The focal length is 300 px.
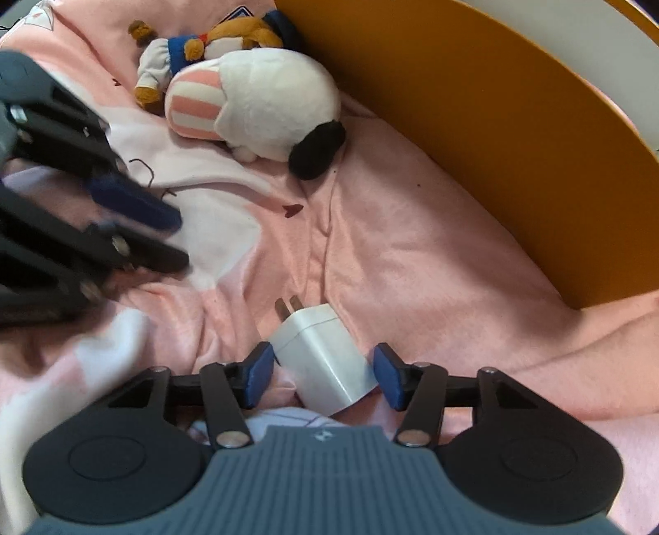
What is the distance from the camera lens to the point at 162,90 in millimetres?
178

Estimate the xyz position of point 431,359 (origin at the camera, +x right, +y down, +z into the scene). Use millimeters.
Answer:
(59, 45, 156)

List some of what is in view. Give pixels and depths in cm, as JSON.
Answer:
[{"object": "orange box", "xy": [515, 136], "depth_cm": 10.7}, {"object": "white plug charger", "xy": [317, 350], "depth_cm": 14.8}, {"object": "white plush dog", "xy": [264, 103], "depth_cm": 15.3}, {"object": "small bear plush", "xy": [198, 45], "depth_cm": 15.7}]

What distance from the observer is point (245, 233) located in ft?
0.55

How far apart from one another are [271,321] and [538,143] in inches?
6.43

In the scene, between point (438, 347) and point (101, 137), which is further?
point (438, 347)

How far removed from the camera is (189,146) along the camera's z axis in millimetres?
179

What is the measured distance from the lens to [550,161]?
0.10 metres

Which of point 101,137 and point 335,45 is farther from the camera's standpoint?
point 335,45

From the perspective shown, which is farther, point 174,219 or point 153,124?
point 153,124

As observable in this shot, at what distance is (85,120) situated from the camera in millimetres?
96

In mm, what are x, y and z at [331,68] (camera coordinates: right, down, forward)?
(6, -155, 192)

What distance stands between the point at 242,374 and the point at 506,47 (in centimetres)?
15.2

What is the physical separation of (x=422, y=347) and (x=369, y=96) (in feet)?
0.55

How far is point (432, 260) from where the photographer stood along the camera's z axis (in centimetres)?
16.5

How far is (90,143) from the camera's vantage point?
0.10 meters

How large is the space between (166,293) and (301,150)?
11.1 centimetres

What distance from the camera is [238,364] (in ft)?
0.34
